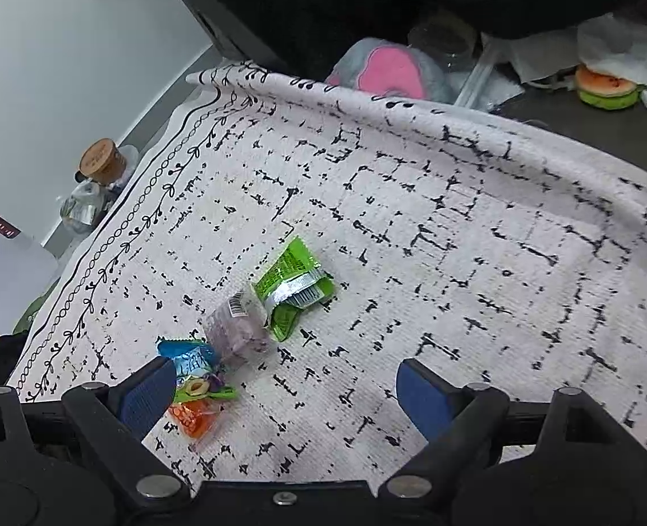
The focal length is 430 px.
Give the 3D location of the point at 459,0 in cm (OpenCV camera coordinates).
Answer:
(9.6, -17.6, 24.0)

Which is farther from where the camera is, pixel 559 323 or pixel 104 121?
pixel 104 121

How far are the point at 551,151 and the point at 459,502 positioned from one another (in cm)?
20.6

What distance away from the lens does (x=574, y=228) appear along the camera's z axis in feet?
0.707

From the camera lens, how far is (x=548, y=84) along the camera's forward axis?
0.312 m

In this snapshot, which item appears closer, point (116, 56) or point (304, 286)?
point (304, 286)

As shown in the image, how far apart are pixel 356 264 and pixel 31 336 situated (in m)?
0.399

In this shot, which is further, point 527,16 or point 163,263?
point 163,263

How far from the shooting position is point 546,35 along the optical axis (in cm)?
27.3

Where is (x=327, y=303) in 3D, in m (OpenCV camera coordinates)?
(0.003, 0.026, 0.279)

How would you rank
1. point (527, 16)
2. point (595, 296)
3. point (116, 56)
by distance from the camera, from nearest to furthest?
point (595, 296) → point (527, 16) → point (116, 56)

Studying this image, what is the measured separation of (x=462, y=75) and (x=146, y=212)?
0.321 metres

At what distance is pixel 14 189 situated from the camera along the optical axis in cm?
105.9

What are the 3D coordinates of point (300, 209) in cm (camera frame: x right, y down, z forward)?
(-1.8, -4.0, 32.2)

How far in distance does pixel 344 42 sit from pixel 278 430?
0.995ft

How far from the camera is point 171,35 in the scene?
121.3cm

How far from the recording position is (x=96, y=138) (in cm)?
119.7

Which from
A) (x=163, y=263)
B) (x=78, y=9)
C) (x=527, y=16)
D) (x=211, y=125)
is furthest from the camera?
(x=78, y=9)

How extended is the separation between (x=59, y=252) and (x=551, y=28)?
1.447 meters

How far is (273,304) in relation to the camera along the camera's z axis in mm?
266

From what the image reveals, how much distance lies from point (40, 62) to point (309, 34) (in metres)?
1.091

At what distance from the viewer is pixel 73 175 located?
1190 millimetres

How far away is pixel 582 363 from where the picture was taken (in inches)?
7.77
